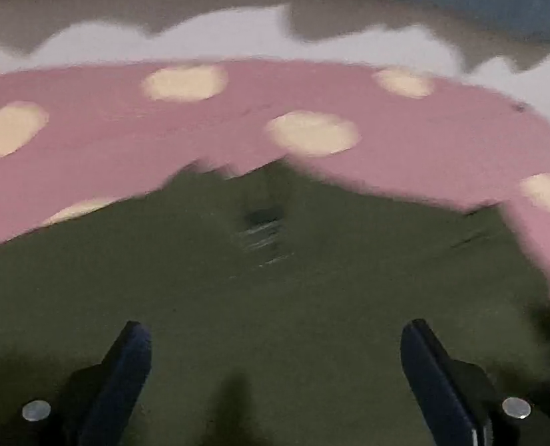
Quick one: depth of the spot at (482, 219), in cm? 38.5cm, roughly.
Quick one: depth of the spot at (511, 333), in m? Depth: 0.282m.
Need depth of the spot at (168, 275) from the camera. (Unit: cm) Roughly 29.7cm.
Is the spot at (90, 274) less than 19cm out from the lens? no
